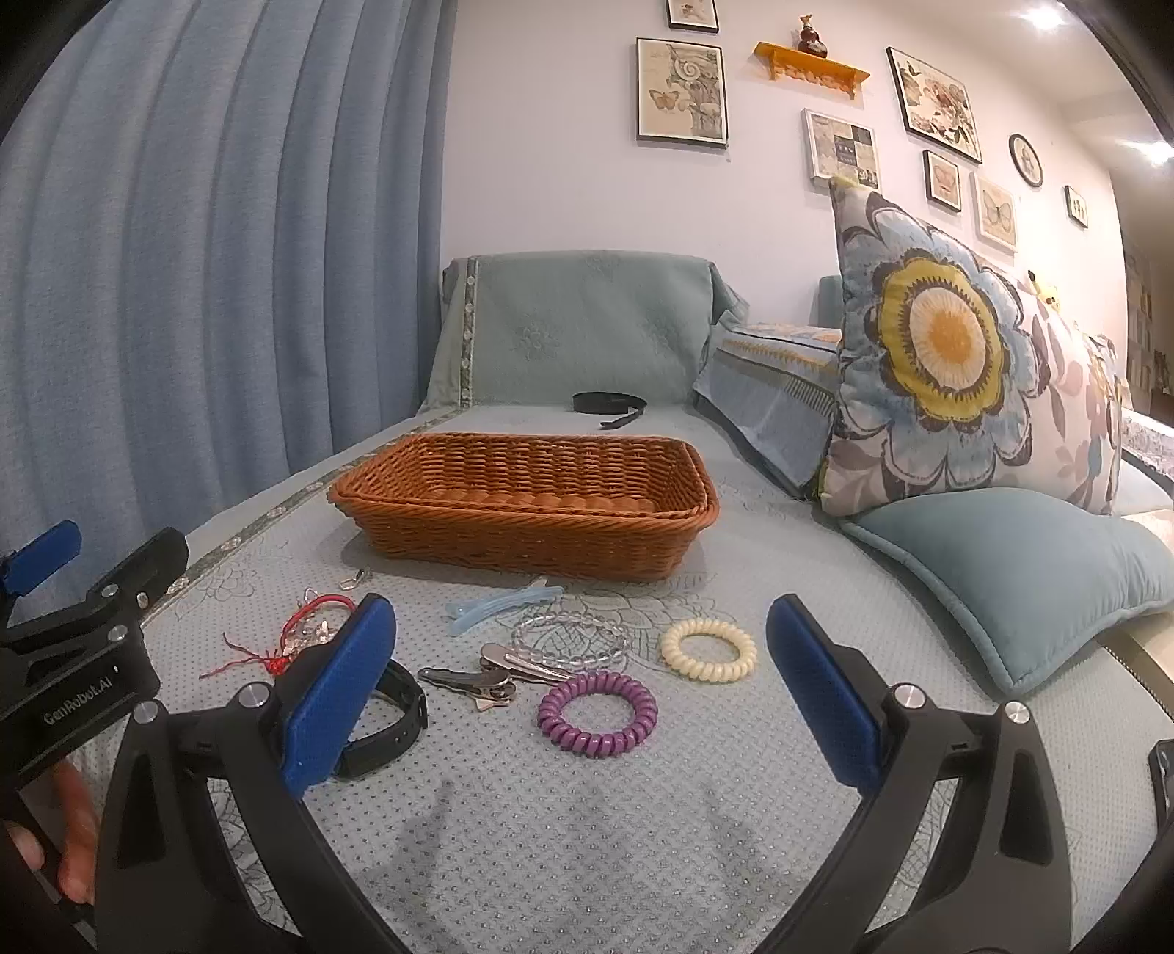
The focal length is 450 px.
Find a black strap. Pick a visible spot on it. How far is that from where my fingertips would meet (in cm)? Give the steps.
Where the fingertips would meet: pixel (587, 601), depth ≈ 12.9 cm
Black strap: pixel (593, 402), depth ≈ 109.7 cm
Ahead = object depth − fingertip depth = 109.7 − 12.9 = 96.8 cm
Right of the fingertips ≈ 2.1 cm
Down from the fingertips ≈ -21.8 cm
Distance = √(ahead² + right² + down²) = √(96.8² + 2.1² + (-21.8)²) = 99.2 cm
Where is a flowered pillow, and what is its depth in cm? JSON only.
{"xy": [968, 385], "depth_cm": 32.1}
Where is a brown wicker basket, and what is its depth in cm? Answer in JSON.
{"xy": [527, 525], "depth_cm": 28.0}
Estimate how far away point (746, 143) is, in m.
1.131
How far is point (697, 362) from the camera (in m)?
1.168
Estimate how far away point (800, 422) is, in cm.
56.5
